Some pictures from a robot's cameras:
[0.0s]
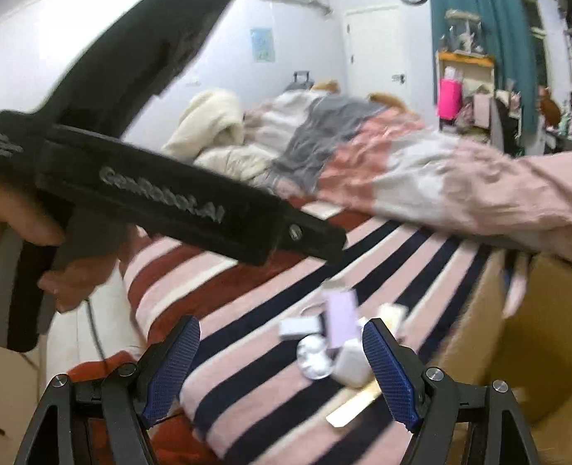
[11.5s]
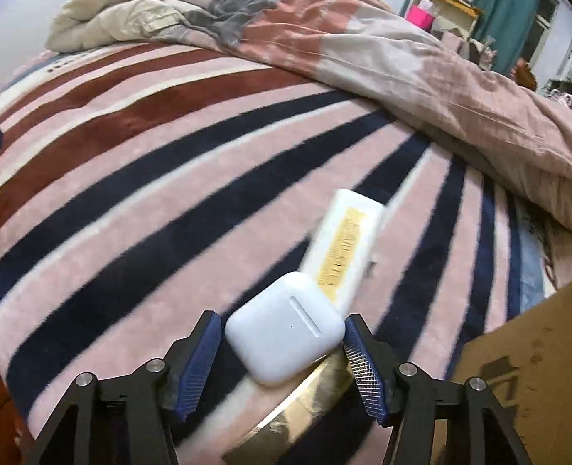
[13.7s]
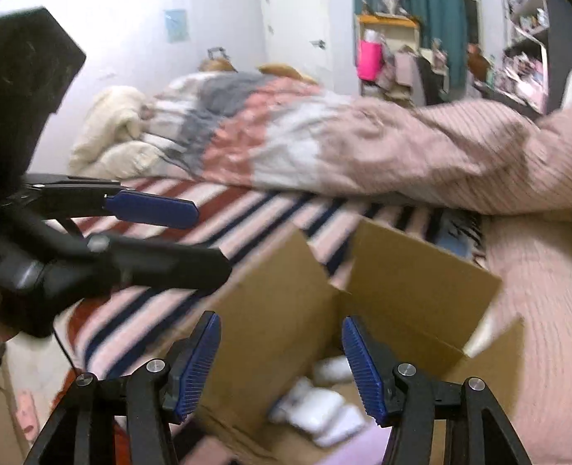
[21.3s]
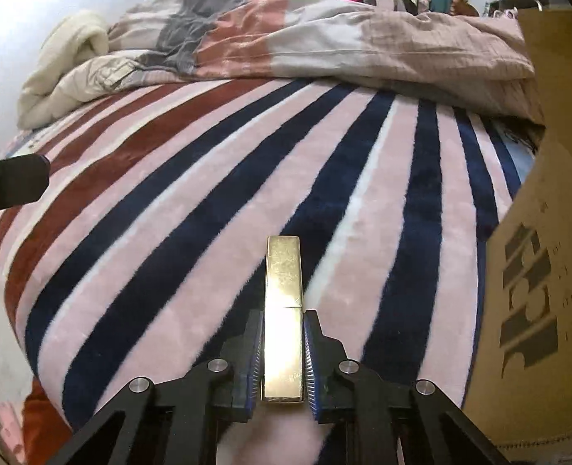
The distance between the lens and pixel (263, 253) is 6.0 in.
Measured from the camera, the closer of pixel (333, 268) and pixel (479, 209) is pixel (333, 268).
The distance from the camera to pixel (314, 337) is 3.7 in.
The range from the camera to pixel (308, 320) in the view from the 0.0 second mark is 12.5 in.
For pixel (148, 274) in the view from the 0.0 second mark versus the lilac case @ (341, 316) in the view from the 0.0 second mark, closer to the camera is the lilac case @ (341, 316) in the view from the 0.0 second mark.
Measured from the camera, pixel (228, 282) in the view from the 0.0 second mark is 15.9 in away.
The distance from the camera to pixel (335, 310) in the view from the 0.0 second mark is 12.2 in.
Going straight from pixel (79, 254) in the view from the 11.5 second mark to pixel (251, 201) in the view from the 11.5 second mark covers 4.8 in.
